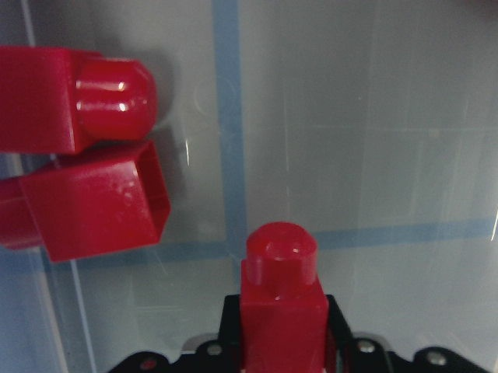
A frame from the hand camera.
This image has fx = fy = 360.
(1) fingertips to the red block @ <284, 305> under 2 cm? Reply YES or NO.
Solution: NO
